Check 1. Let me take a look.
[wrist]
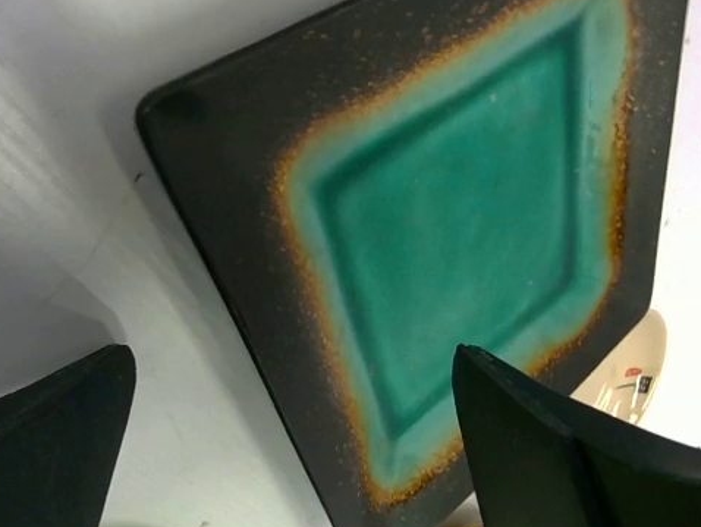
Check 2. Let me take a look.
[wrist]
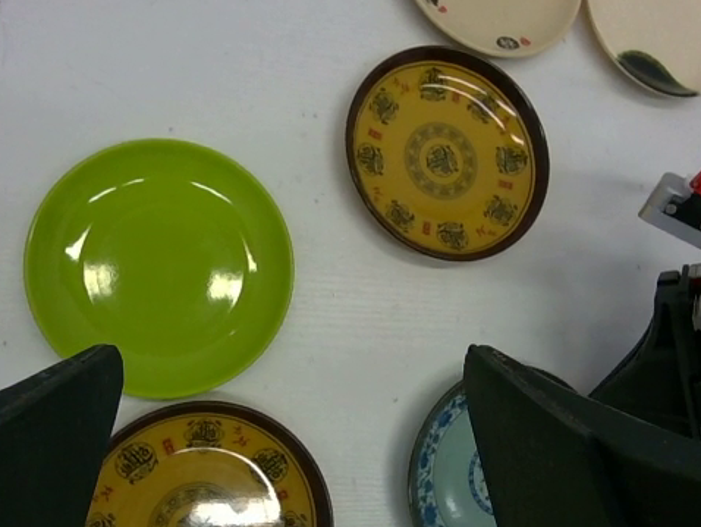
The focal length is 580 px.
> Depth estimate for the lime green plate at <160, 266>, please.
12.9in or so.
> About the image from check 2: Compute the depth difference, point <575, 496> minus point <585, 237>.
That's about -13.5in.
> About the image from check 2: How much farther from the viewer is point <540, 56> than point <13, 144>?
5.0in, approximately.
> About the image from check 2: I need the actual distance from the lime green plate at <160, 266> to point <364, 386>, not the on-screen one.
Roughly 5.7in in a straight line.
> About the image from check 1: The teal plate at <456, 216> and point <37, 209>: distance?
Estimated: 5.0in.
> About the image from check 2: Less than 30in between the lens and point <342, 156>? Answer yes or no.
yes
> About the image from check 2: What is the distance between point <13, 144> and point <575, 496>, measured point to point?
I get 13.5in.
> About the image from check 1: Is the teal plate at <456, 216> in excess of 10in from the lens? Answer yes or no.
no
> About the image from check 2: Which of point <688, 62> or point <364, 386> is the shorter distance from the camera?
Closer: point <364, 386>
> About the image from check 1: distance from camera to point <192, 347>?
Depth: 6.4in.
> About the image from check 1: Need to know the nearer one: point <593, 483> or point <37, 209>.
Point <593, 483> sits closer.
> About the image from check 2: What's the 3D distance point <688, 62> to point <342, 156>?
My estimate is 12.5in.
